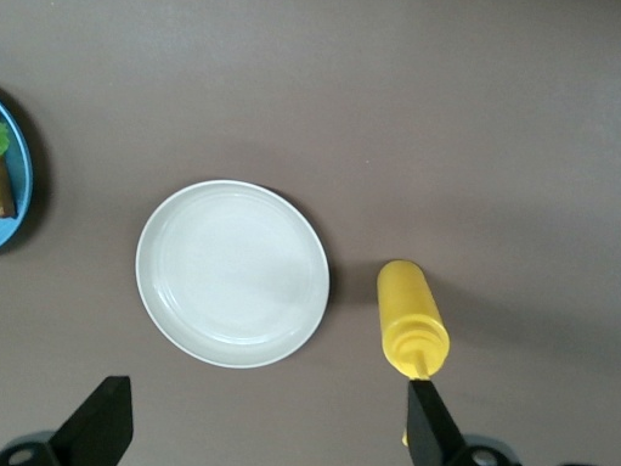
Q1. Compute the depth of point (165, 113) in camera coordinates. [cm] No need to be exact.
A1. 46

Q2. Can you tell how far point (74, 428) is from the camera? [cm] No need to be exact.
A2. 12

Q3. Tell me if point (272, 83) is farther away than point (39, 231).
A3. no

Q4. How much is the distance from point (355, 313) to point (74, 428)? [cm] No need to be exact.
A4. 39

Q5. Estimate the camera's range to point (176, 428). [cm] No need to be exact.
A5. 55

